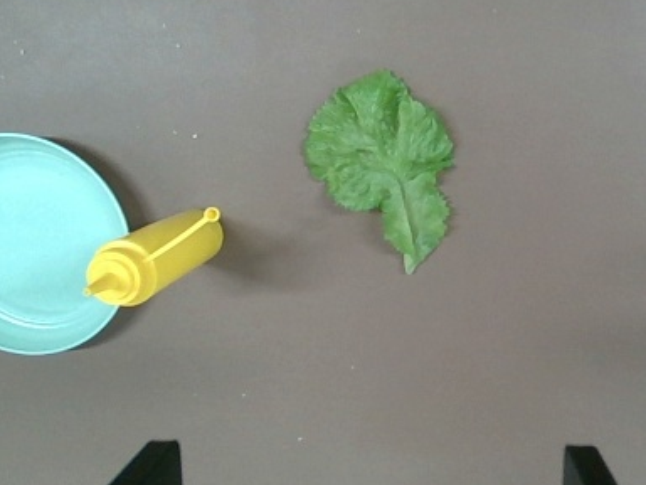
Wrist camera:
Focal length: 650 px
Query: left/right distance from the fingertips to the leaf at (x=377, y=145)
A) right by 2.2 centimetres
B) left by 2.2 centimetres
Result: B)
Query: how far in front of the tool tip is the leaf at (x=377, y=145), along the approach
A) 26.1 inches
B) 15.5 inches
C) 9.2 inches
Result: B)
